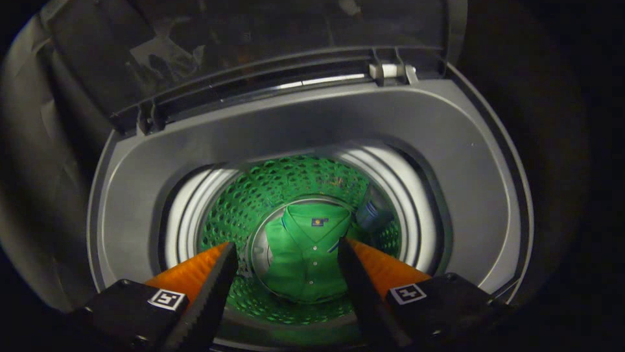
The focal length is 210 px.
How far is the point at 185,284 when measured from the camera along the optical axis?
0.080m

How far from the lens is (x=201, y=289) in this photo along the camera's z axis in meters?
0.079

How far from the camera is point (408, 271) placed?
9.9 cm

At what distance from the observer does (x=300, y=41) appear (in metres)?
0.133

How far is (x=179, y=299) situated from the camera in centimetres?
6.1

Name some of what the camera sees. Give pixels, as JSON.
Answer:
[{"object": "white inner ring", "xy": [187, 212]}, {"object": "perforated drum", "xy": [254, 192]}, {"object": "top-loading washing machine", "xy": [448, 141]}, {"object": "green polo shirt", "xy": [303, 255]}, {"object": "dark see-through lid", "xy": [267, 4]}]

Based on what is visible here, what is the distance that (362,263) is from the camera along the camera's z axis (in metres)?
0.117

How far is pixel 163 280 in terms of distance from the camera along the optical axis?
0.077 m
